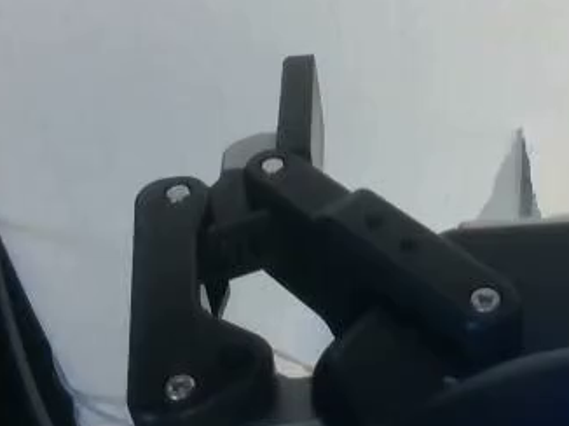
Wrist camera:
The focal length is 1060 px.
(1) Find the distance between the surface at (466, 103) and the camera.
Solution: 684 mm.
(2) Distance of the surface at (124, 14) from the lens?
Solution: 649 mm.
(3) Measure how far the surface at (124, 14) and the surface at (323, 79) are from each other.
Solution: 128 mm.
(4) Find the distance between the surface at (426, 163) and the camera.
Solution: 724 mm.
(5) At what distance from the camera does the surface at (402, 27) appear?
Solution: 643 mm.
(6) how far away is the surface at (51, 119) from the camera in this shot
Solution: 716 mm.
